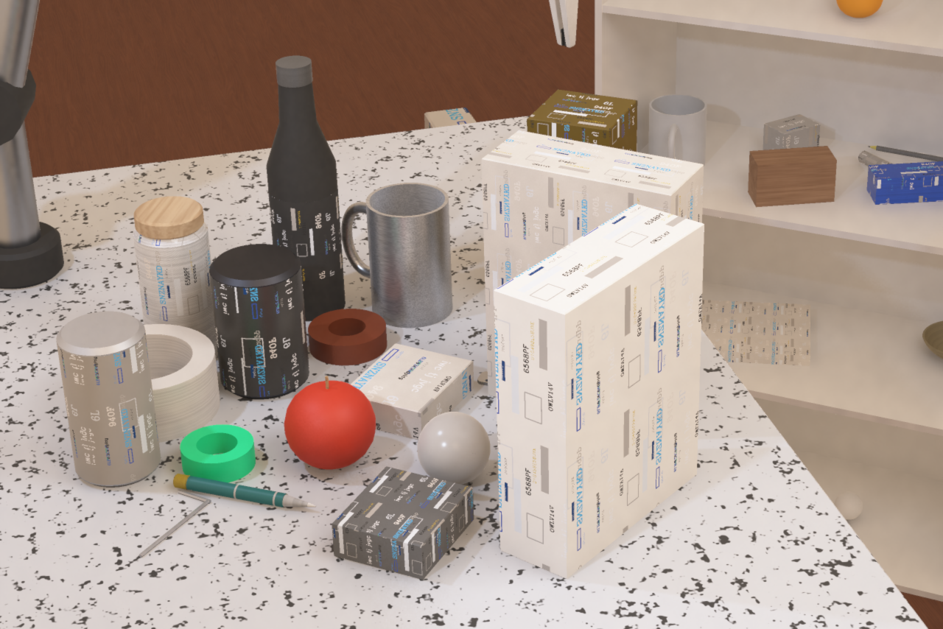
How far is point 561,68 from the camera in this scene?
4.755m

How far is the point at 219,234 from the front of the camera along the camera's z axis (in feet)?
6.215

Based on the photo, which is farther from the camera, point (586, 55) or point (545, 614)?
point (586, 55)

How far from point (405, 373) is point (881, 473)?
1699 mm

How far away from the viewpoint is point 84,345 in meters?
1.453

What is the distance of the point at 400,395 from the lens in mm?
1563

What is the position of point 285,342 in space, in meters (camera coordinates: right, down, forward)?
(-0.151, 0.023, 1.595)

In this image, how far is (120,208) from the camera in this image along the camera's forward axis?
1953mm

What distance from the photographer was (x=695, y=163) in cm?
149.0

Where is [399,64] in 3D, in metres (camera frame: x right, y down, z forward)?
(-0.175, -0.611, 4.808)

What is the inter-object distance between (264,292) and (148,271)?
121 mm

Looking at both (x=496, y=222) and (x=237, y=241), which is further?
(x=237, y=241)

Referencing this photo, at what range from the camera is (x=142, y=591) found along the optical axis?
1.386 m

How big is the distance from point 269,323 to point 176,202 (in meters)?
0.144

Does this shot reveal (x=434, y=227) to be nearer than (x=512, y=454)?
No

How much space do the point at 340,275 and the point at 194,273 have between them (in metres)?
0.154

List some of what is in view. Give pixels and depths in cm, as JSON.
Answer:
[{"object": "box", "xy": [414, 387], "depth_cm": 157.3}]

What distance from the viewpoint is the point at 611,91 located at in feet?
9.029
